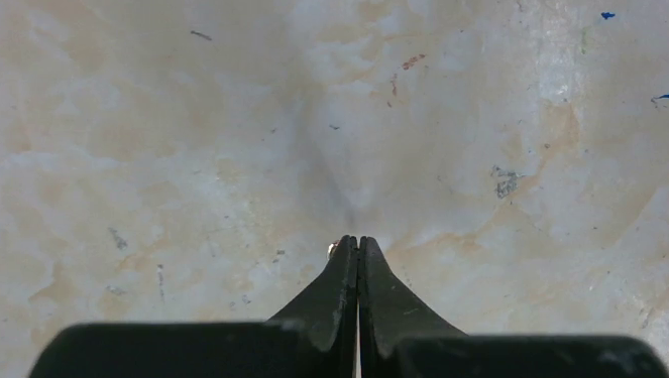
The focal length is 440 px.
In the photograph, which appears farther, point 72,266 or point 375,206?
point 72,266

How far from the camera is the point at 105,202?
0.179 meters

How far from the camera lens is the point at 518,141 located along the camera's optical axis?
0.488ft

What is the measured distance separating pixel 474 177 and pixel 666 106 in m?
0.067

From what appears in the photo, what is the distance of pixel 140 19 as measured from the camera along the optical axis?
152mm

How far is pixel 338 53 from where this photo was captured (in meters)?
0.147

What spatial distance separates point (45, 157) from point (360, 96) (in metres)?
0.126

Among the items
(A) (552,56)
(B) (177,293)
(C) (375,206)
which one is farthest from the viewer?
(B) (177,293)

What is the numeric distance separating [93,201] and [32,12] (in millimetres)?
71

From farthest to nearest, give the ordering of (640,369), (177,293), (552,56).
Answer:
(177,293) → (552,56) → (640,369)

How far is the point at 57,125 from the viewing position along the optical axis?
17.0 cm

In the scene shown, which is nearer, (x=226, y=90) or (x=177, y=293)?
(x=226, y=90)

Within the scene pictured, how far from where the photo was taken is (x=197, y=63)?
6.09 inches

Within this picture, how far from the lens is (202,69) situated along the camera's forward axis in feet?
0.509

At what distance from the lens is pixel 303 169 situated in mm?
163

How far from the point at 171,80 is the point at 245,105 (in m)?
0.028

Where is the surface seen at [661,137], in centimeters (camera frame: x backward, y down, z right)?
(-14.2, -1.8, 11.2)

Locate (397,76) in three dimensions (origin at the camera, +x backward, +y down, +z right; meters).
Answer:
(-0.147, -0.038, 0.021)

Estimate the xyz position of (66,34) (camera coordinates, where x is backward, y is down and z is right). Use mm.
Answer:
(-158, -54, -94)

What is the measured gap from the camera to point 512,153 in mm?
150

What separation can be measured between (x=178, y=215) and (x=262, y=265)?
0.039 meters

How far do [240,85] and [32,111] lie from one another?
82mm
